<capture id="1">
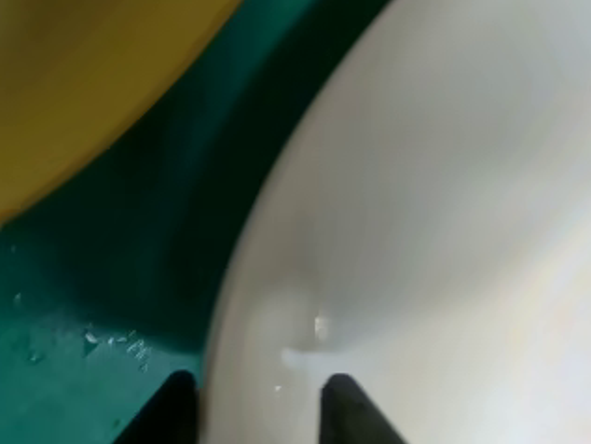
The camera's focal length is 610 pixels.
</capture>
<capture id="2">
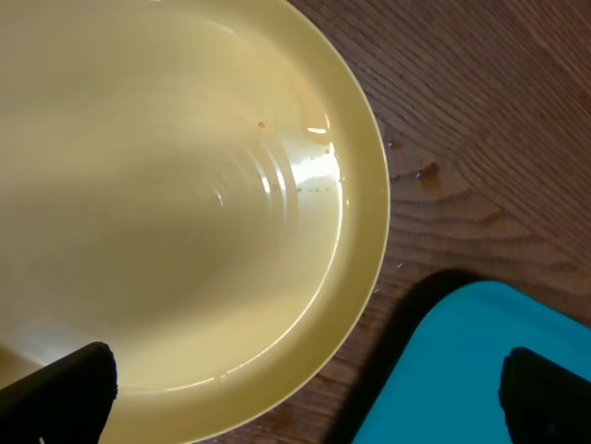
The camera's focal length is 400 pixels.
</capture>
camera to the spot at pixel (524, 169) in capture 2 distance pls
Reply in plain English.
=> Close to 23.9 cm.
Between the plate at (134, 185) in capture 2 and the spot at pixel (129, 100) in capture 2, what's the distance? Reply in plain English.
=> Roughly 3.4 cm in a straight line.
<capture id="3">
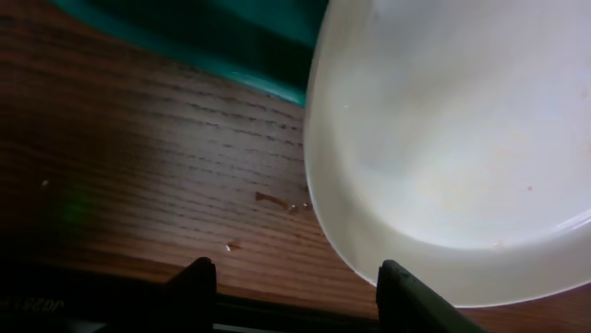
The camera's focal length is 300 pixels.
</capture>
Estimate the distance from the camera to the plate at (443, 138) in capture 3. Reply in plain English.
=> I'd estimate 12.7 cm.
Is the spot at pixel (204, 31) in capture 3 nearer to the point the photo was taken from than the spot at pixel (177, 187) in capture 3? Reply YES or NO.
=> YES.
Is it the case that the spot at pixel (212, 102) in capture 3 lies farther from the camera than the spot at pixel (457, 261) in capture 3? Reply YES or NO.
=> NO.
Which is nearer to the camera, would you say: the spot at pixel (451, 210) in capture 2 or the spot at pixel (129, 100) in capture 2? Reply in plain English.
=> The spot at pixel (129, 100) in capture 2.
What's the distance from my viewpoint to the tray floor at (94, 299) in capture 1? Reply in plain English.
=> It's about 10.3 cm away.
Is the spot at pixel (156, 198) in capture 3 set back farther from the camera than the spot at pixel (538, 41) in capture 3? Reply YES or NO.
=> YES.
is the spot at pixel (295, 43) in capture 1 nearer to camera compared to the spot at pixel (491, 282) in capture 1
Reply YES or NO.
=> YES.
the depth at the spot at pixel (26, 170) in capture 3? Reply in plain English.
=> I'd estimate 12.5 cm.
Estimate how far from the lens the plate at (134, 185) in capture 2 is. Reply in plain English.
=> Somewhere near 17.0 cm.
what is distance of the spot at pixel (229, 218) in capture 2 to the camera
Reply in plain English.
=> 18.4 cm or so.
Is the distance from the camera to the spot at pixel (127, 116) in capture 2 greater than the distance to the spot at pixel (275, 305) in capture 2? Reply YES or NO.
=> NO.
